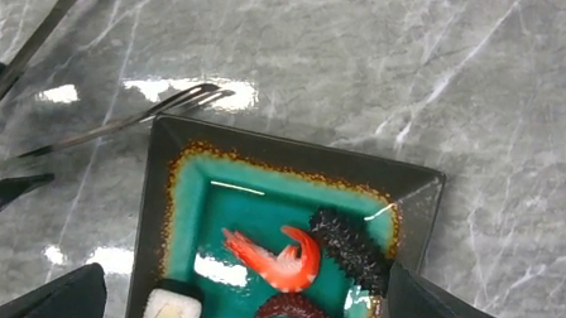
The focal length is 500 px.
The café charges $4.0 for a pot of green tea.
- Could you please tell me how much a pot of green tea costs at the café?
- $4.0
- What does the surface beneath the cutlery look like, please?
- Grey, marble-like with white veins
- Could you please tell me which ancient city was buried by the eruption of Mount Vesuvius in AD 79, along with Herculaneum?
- Pompeii
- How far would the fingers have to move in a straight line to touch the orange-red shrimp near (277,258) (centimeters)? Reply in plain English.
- Straight-line range from the fingertips to the orange-red shrimp near (277,258): 21.3 cm.
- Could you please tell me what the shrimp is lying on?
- A square teal plate with a dark rim
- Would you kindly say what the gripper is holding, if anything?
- The gripper doesn't appear to be holding anything.
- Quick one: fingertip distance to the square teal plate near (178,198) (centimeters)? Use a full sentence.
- The gap from the gripper tips to the square teal plate near (178,198) is around 23.5 cm.
